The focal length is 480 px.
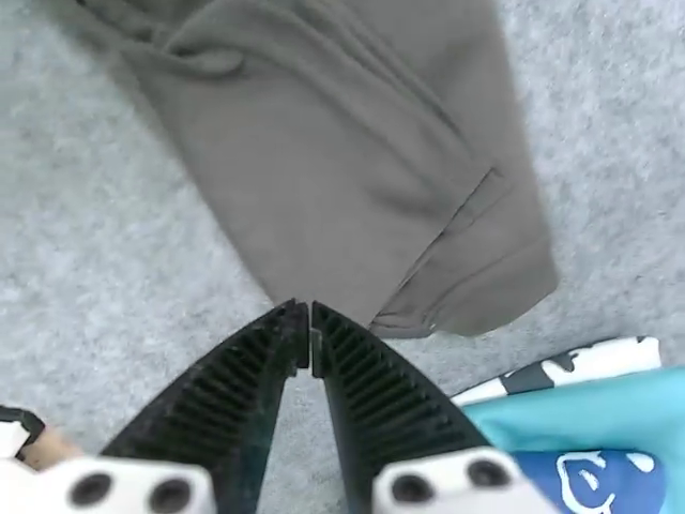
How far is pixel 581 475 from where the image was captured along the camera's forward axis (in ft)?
0.694

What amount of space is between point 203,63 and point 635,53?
0.159 meters

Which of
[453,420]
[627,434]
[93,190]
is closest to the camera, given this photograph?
[453,420]

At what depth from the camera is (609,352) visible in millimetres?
221

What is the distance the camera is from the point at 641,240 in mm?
212

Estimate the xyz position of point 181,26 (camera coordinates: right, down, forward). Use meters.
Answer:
(-0.055, -0.079, 0.172)

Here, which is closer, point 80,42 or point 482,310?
point 80,42

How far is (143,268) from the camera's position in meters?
0.211

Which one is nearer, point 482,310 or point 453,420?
point 453,420

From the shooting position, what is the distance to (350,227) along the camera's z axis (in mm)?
205

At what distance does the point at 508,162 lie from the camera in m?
0.196

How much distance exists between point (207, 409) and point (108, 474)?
0.070 feet

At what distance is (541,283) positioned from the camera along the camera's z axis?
22.0cm

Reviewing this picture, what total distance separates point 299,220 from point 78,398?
0.473 feet

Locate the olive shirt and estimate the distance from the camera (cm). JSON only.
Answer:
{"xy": [353, 161], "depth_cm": 19.3}

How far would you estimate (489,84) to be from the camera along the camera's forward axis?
0.183 metres

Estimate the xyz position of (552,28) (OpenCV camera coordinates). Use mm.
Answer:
(78, -80, 176)

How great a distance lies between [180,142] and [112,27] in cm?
4.4
